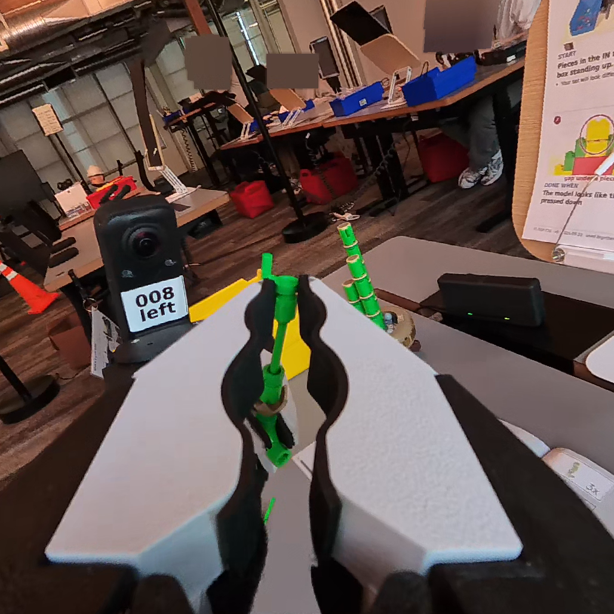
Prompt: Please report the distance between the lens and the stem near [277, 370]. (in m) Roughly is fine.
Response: 0.17 m or so.

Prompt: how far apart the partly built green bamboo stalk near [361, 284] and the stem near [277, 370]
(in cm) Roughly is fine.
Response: Close to 41 cm.

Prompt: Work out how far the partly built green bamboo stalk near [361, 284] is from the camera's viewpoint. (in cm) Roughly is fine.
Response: 57 cm.

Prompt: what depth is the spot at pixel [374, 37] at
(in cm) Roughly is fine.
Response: 248 cm, roughly.

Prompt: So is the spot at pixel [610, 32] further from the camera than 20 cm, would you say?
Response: Yes.

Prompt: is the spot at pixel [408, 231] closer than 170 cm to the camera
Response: No.

